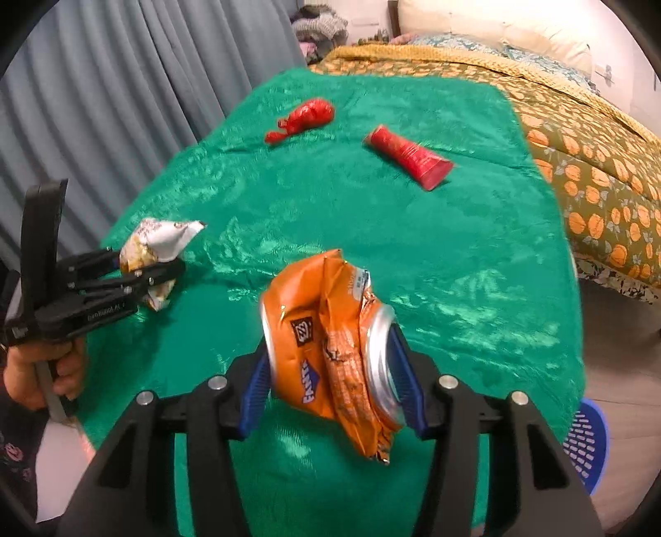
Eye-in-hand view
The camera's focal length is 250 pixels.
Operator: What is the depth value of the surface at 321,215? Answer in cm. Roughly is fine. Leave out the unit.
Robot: 24
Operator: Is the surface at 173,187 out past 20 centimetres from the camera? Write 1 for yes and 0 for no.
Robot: 1
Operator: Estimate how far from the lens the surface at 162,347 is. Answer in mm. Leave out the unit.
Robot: 178
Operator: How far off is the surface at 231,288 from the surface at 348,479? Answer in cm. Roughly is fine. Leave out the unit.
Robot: 17
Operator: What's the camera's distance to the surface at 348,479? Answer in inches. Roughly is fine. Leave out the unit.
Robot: 4
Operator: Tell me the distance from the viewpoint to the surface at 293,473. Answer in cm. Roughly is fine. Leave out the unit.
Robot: 11
